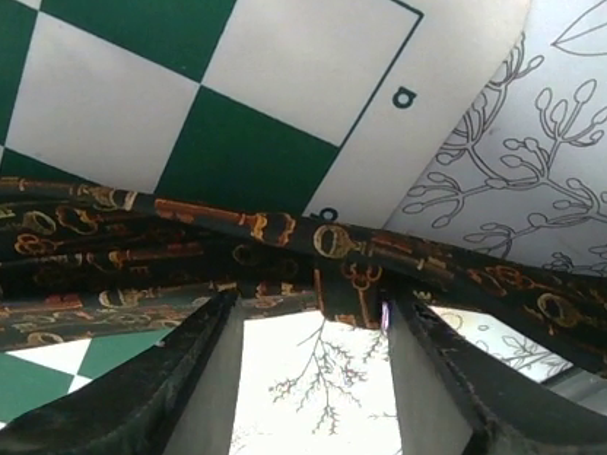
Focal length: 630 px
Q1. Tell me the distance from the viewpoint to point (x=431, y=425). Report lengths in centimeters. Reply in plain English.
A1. The z-distance from the camera to point (x=431, y=425) is 8.7 centimeters.

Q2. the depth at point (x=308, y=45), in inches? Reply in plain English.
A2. Point (x=308, y=45) has a depth from the camera of 5.5 inches.

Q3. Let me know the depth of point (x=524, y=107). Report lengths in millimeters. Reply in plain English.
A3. The range from the camera to point (x=524, y=107) is 150 millimeters.

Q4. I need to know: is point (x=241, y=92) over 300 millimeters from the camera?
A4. no

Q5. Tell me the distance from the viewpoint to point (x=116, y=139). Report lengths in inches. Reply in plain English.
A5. The z-distance from the camera to point (x=116, y=139) is 6.1 inches.

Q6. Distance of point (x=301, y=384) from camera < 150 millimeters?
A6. no

